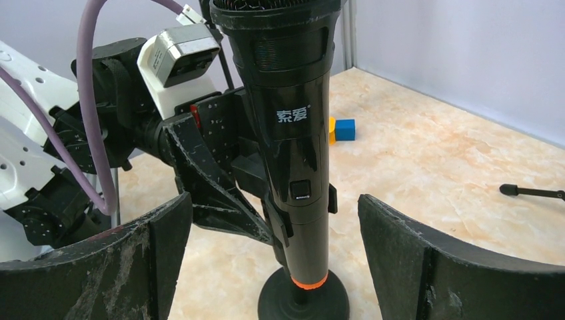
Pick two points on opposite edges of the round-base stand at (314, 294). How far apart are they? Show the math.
Physical size ≈ 10.6 cm
Edges: (260, 294), (346, 294)
Size in pixels = 346 - 260 = 86 px
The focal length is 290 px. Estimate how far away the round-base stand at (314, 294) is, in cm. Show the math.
Depth = focal length × physical size / size in pixels = 290 × 10.6 / 86 = 35.7 cm
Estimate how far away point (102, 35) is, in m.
0.591
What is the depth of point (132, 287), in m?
0.088
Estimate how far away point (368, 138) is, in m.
0.587
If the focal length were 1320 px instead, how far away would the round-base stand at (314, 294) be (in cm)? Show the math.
Depth = focal length × physical size / size in pixels = 1320 × 10.6 / 86 = 162.7 cm
